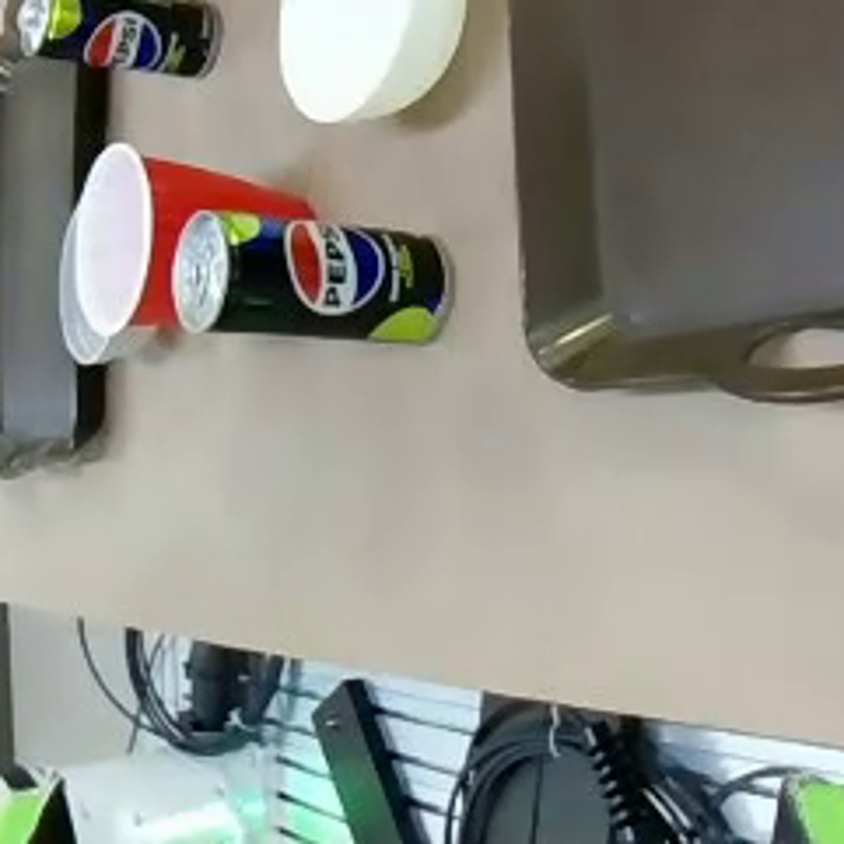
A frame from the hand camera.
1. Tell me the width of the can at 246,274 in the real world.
4.8 cm
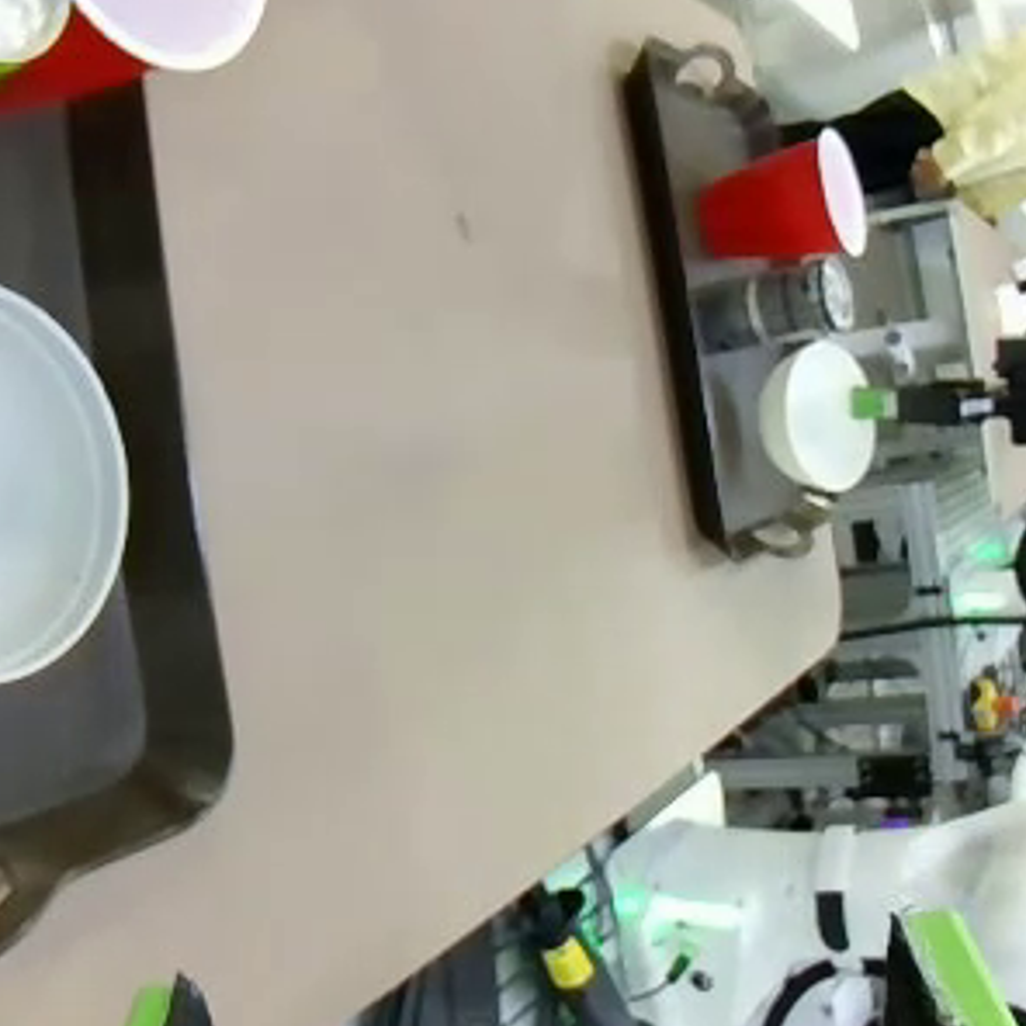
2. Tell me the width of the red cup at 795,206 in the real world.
8.4 cm
